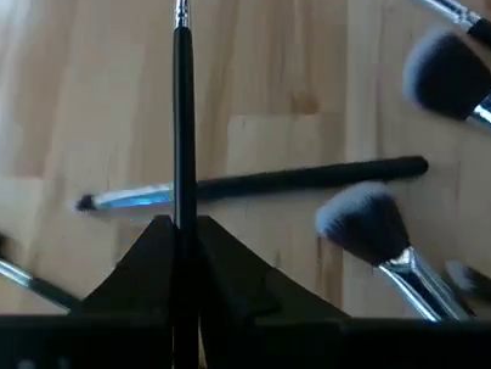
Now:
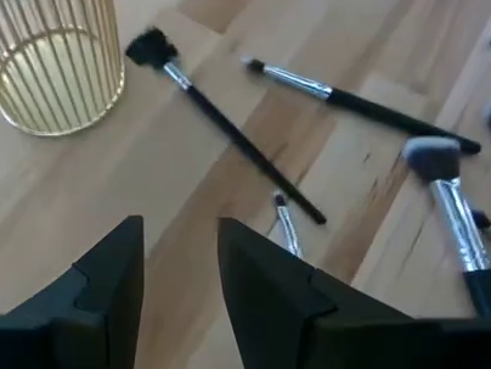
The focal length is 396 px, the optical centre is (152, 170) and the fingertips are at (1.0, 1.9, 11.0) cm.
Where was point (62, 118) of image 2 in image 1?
out of view
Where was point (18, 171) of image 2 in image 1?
out of view
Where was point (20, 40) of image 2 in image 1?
out of view
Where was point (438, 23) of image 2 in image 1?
out of view
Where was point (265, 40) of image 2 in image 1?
[89, 157]
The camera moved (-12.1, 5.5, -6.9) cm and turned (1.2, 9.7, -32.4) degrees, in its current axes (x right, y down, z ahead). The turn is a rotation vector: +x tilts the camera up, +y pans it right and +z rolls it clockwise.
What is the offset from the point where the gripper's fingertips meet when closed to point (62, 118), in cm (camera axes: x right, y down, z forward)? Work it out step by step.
Match in image 1: out of view, so can't triangulate
Estimated depth ≈ 21.6 cm
Right of the camera = (x − centre x) × depth / focal length = (62 − 152) × 21.6 / 396 = -4.9 cm
Down from the camera = (y − centre y) × depth / focal length = (118 − 170) × 21.6 / 396 = -2.8 cm
Offset = (right, down, depth) − fingertips = (-4.9, -2.8, 21.6) − (1.0, 1.9, 11.0) = (-5.9, -4.7, 10.6) cm
If I closed now, would that point be between the fingertips? no
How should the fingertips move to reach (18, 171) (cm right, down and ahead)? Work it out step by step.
Match in image 1: out of view, so can't triangulate
Estimated depth ≈ 21.1 cm
Right of the camera = (x − centre x) × depth / focal length = (18 − 152) × 21.1 / 396 = -7.1 cm
Down from the camera = (y − centre y) × depth / focal length = (171 − 170) × 21.1 / 396 = 0.1 cm
Offset = (right, down, depth) − fingertips = (-7.1, 0.1, 21.1) − (1.0, 1.9, 11.0) = (-8.1, -1.8, 10.1) cm
If I closed now, would that point be between the fingertips? no
